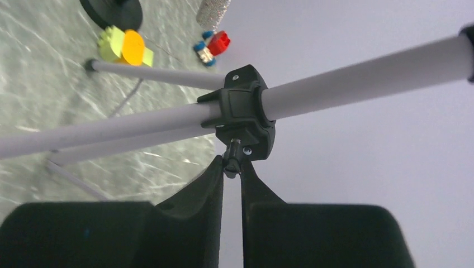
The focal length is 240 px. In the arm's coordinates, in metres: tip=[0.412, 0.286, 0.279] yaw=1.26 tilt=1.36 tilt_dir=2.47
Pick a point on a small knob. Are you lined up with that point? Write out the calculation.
Small knob: pixel (232, 154)
Spot straight below the gripper: (36, 182)
Gap right in the image ≈ -0.009 m (measured parallel to the ground, though from here the point appears right of the landing spot)
Gap up in the image ≈ 0.003 m
Image right, in the arm's axes = (cos(yaw), sin(yaw)) = (cos(1.26), sin(1.26)) = (0.306, 0.952)
Image up, in the arm's axes = (-sin(yaw), cos(yaw)) = (-0.952, 0.306)
Move = gap right · image right + gap up · image up = -0.009 · (0.306, 0.952) + 0.003 · (-0.952, 0.306) = (-0.006, -0.008) m
New position = tip + move = (0.412, 0.286) + (-0.006, -0.008) = (0.406, 0.278) m
Length of the move = √((-0.006)² + (-0.008)²) = 0.010 m
Lined up (within 0.02 m)? 0.010 < 0.02, so yes
